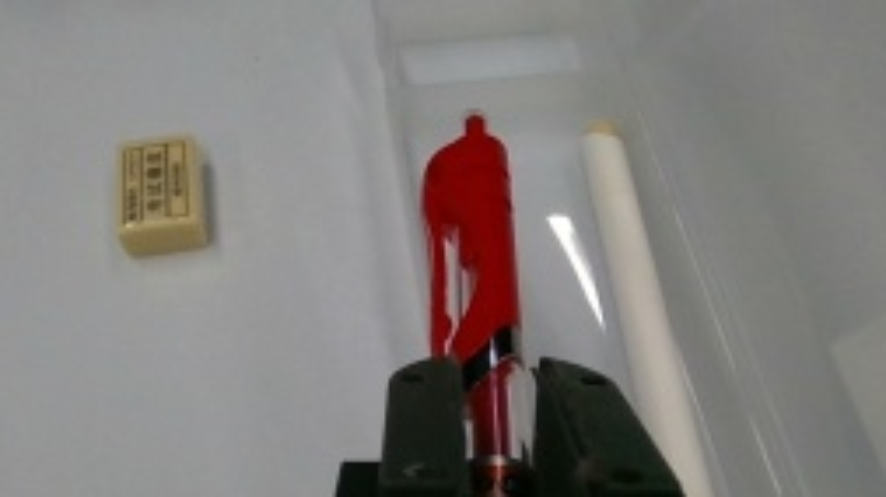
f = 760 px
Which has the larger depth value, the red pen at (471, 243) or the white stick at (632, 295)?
white stick
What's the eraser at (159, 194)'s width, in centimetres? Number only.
2.4
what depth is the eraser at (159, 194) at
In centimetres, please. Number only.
21.1
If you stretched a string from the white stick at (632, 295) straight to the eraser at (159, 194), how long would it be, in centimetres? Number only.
13.2
